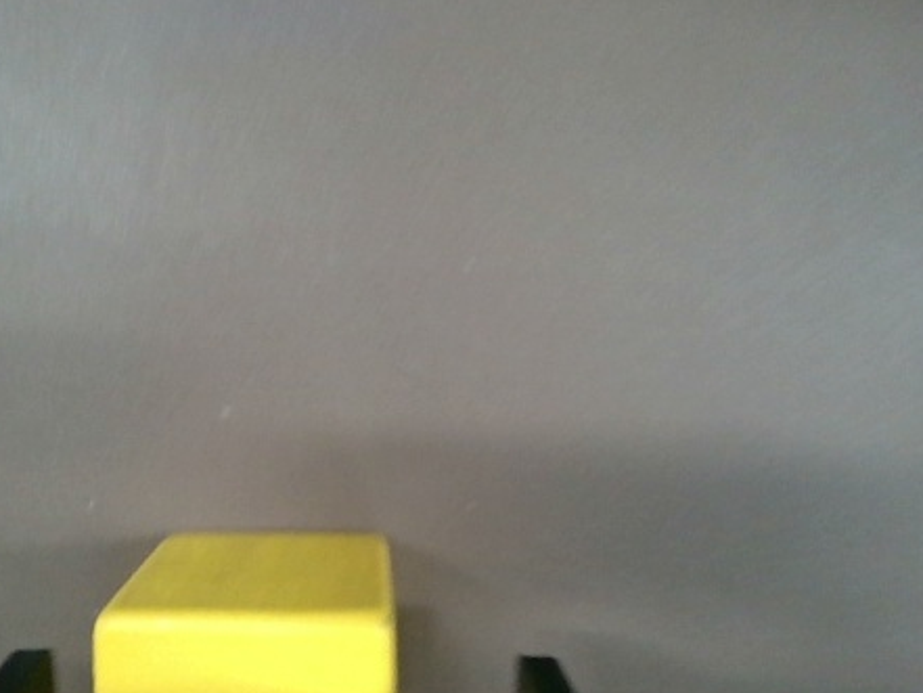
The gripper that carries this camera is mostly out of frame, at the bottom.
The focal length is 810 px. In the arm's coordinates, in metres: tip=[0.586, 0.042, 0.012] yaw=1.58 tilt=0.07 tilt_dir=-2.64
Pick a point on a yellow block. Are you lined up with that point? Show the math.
Yellow block: at (245, 652)
Where the gripper would land: (293, 679)
Gap right in the picture ≈ -0.005 m
Gap up in the picture ≈ 0.019 m
Picture right, in the arm's axes = (cos(yaw), sin(yaw)) = (cos(1.58), sin(1.58)) = (-0.009, 1.000)
Picture up, in the arm's axes = (-sin(yaw), cos(yaw)) = (-1.000, -0.009)
Move = gap right × picture right + gap up × picture up = -0.005 × (-0.009, 1.000) + 0.019 × (-1.000, -0.009) = (-0.019, -0.005) m
Target = tip + move = (0.586, 0.042) + (-0.019, -0.005) = (0.567, 0.037) m
Length of the move = √((-0.019)² + (-0.005)²) = 0.01965 m
Lined up (within 0.02 m)? 0.01965 < 0.02, so yes
